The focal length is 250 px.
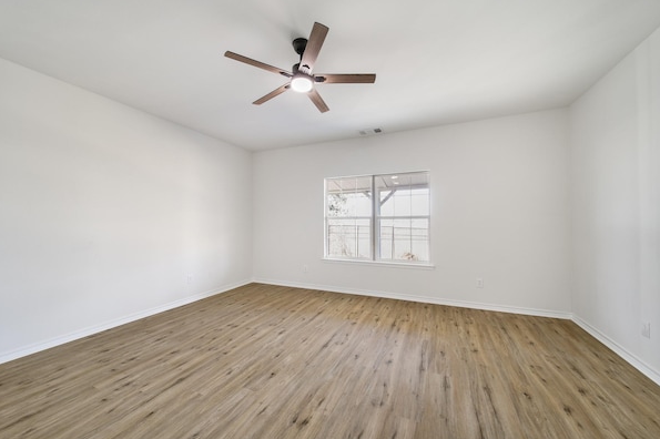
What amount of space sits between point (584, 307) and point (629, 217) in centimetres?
131

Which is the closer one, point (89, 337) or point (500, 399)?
point (500, 399)

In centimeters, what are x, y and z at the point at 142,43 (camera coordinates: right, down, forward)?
(-159, -149, 211)

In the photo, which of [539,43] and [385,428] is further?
[539,43]

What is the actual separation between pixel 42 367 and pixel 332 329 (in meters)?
2.70

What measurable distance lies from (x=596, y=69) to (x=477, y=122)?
1.30 meters

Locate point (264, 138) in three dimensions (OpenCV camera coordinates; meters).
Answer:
(-1.18, -1.45, 4.47)

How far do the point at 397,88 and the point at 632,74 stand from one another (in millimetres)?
2020

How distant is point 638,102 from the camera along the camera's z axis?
89.8 inches

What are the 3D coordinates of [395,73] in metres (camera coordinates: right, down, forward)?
(0.65, -1.46, 2.56)

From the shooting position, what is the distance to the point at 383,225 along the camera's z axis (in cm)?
446

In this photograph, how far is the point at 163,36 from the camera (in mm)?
2019

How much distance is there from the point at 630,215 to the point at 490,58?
6.34 ft

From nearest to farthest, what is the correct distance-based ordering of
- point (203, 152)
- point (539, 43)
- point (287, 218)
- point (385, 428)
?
point (385, 428) → point (539, 43) → point (203, 152) → point (287, 218)

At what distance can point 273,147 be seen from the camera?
5082mm

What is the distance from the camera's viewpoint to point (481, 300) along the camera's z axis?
3.71 meters

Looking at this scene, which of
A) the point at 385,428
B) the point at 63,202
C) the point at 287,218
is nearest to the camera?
the point at 385,428

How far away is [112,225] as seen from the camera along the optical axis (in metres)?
3.02

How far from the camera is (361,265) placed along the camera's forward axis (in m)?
4.45

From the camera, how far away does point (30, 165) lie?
7.87ft

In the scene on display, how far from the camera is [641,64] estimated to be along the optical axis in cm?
223

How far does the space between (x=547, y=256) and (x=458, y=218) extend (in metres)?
1.18

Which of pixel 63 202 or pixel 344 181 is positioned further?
pixel 344 181
